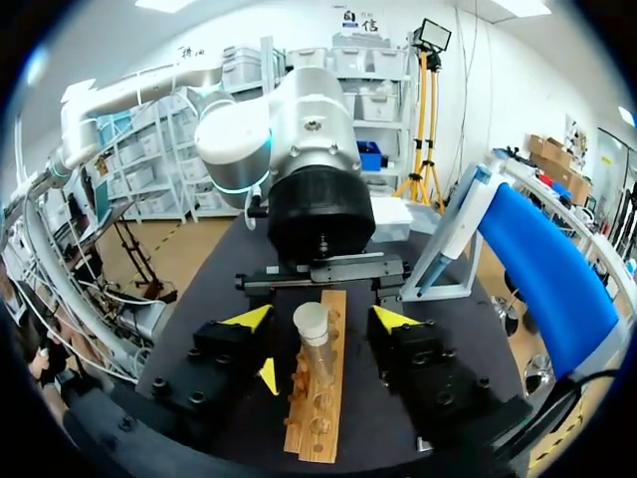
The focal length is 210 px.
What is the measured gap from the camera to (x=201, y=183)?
2270 millimetres

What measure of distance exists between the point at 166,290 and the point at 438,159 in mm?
3041

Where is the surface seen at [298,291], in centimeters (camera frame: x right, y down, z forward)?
(-5.0, 11.9, 41.5)

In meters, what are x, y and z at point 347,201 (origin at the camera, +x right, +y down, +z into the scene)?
(0.013, -0.016, 0.107)

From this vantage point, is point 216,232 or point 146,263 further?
point 216,232

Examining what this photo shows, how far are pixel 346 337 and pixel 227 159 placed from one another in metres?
0.321

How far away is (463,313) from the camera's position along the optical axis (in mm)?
324

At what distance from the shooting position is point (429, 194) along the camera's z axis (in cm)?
226.4

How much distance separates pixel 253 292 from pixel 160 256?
7.458ft

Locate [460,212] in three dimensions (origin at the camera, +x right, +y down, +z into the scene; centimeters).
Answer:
(16.3, -2.4, 21.0)

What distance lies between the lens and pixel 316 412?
15.8cm

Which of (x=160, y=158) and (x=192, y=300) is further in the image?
(x=160, y=158)

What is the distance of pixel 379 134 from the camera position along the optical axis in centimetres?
201.6

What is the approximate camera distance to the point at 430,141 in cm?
158.6

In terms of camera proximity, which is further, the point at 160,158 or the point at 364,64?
the point at 160,158

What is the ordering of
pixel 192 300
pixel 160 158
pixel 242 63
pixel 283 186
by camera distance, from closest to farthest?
1. pixel 283 186
2. pixel 192 300
3. pixel 242 63
4. pixel 160 158

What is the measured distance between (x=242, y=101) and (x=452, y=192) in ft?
8.577

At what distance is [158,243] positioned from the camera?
191.9 centimetres

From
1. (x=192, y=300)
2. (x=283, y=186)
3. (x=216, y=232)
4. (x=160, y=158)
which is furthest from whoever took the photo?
(x=160, y=158)

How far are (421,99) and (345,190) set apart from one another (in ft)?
5.371

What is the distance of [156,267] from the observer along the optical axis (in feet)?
5.193

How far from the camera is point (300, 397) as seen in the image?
0.222m

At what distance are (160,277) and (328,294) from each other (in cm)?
191.5
